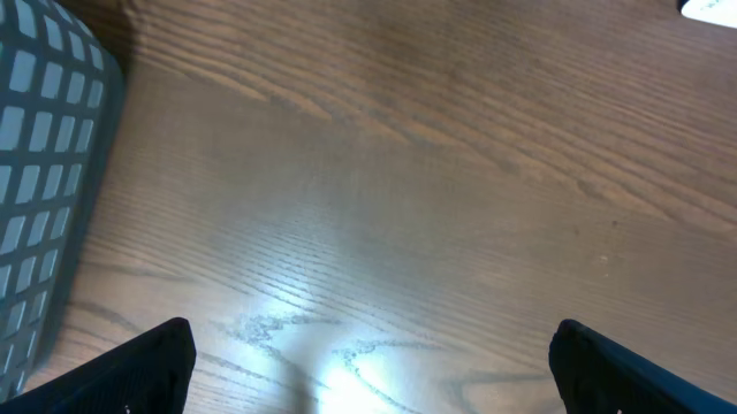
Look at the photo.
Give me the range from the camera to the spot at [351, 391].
The distance from the camera to the spot at [351, 391] is 371 millimetres.
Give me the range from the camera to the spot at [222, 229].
The distance from the camera to the spot at [222, 229] is 354 millimetres.
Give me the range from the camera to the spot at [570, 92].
The distance from the camera to the spot at [570, 92] is 351 millimetres.
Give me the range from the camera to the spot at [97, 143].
The distance from the camera to the spot at [97, 143] is 319 millimetres.
